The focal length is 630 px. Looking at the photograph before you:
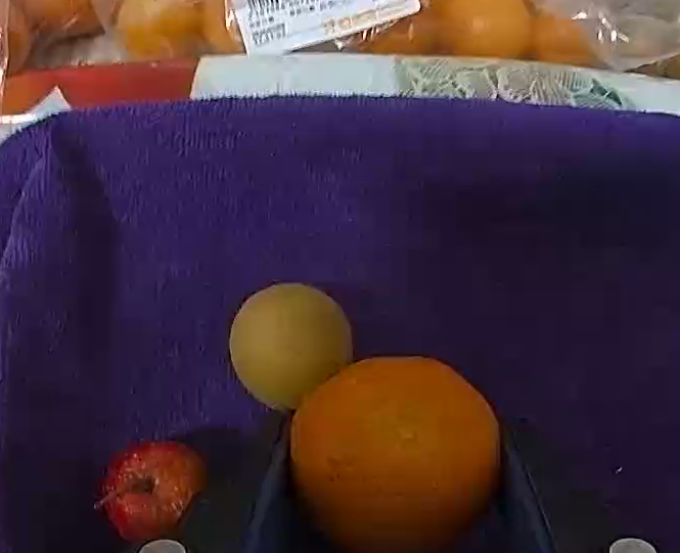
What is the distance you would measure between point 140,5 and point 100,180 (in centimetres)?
8.0

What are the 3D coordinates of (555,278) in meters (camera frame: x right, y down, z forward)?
(0.057, 0.001, 0.160)

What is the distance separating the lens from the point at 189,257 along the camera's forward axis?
14.4 cm

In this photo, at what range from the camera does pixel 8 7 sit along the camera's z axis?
0.147 meters

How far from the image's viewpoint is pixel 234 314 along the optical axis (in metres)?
0.144

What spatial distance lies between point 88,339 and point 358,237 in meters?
0.069

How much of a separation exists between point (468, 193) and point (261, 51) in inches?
3.16

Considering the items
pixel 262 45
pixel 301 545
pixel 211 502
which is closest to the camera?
pixel 211 502

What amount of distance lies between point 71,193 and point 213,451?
64mm

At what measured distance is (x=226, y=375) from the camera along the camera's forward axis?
0.138m

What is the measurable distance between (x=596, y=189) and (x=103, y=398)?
13.6cm

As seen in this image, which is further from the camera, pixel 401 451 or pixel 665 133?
pixel 665 133

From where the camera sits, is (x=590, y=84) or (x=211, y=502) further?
(x=590, y=84)

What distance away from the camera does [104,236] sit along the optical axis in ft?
0.446

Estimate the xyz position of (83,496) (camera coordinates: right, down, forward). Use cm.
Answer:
(-5.1, 4.3, 11.2)

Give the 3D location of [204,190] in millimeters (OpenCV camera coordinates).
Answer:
(-32, -20, 143)

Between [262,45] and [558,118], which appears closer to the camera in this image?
[558,118]

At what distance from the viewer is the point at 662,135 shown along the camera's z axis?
15.7 centimetres

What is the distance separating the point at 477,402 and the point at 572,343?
5.5 cm

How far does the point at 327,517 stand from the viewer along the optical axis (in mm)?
104

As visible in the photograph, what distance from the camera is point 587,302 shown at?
0.158 m

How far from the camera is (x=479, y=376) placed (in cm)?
14.6

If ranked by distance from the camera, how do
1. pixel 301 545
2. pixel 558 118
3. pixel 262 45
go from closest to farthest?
1. pixel 301 545
2. pixel 558 118
3. pixel 262 45
